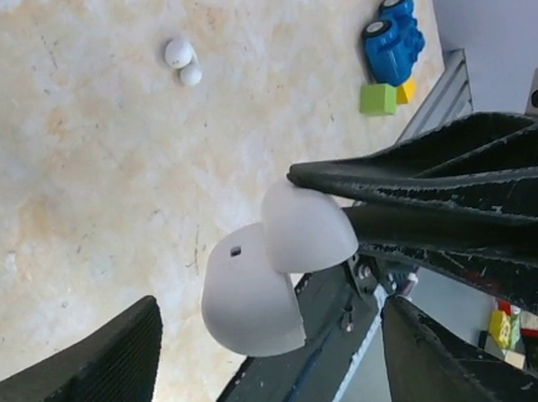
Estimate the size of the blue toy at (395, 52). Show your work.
Actual size ≈ 8.1 cm
Edges: (382, 3), (403, 81)
Apparent size = √((403 − 382)² + (81 − 3)²) = 81 px
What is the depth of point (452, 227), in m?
0.148
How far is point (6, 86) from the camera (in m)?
0.240
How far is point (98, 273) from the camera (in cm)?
28.5
